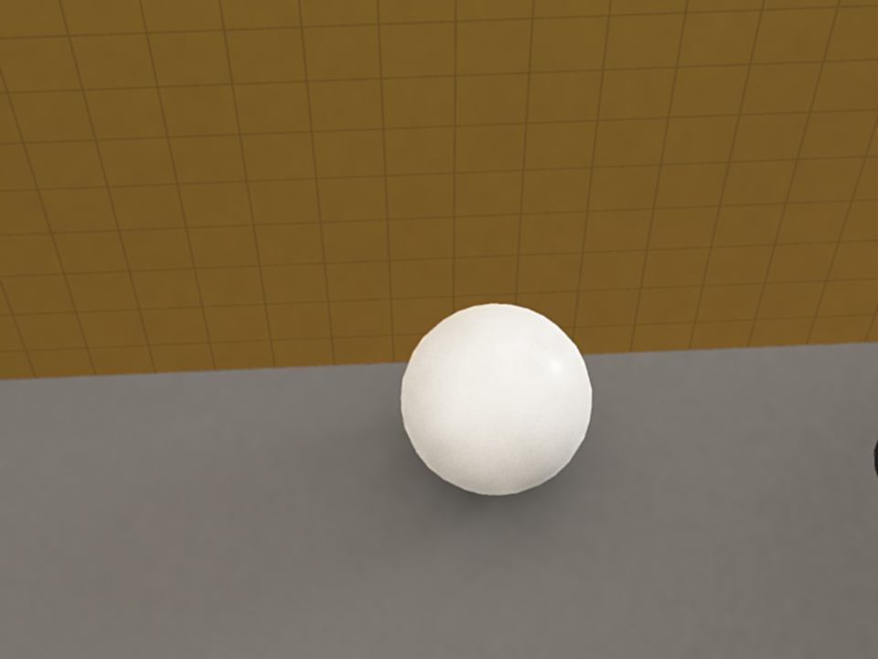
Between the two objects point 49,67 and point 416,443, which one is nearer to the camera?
point 416,443

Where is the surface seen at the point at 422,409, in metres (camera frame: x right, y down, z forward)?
(-0.005, 0.025, 0.512)

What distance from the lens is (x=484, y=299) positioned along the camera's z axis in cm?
115.0

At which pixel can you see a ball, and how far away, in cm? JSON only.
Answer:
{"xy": [496, 399], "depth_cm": 50.0}

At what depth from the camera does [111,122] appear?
98.5 centimetres

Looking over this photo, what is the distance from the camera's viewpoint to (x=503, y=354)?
19.85 inches

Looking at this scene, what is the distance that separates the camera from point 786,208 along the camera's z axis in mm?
1084

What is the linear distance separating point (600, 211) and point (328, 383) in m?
0.53

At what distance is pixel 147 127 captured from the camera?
3.248 ft

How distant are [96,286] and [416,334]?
9.00 inches

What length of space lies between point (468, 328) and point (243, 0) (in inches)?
17.81

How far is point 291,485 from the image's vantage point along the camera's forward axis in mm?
548

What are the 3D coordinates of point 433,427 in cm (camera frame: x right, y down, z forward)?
(-0.2, 3.1, 50.9)

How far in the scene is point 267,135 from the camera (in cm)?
100.1

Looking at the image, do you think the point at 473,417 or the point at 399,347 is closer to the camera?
the point at 473,417

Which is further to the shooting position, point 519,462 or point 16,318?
point 16,318

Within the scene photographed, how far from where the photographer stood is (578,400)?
514mm
